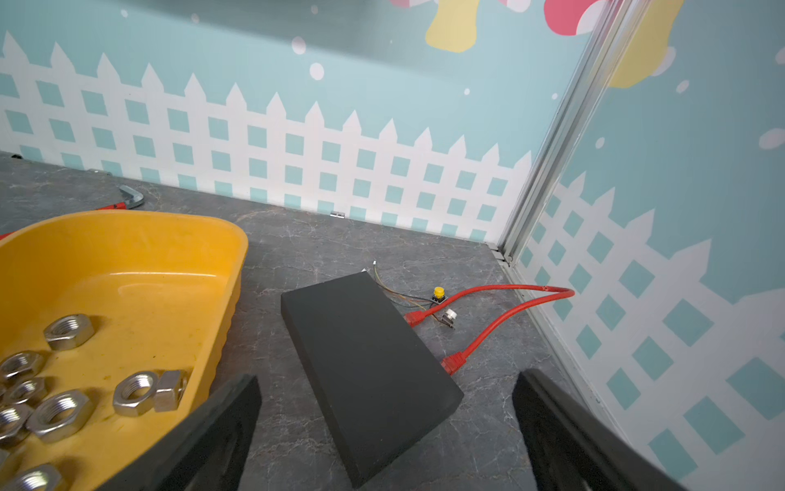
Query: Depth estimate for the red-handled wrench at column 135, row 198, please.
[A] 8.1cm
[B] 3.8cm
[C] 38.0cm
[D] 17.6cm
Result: C
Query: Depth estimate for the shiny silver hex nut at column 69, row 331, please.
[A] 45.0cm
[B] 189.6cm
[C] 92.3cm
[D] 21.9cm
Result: D
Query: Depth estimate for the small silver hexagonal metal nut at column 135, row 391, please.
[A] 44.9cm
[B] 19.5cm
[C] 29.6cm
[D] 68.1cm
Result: B
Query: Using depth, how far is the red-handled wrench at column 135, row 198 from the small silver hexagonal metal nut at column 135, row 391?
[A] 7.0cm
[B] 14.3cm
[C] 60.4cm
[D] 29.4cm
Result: D
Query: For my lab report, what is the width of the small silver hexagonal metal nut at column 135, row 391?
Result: 2.6cm.
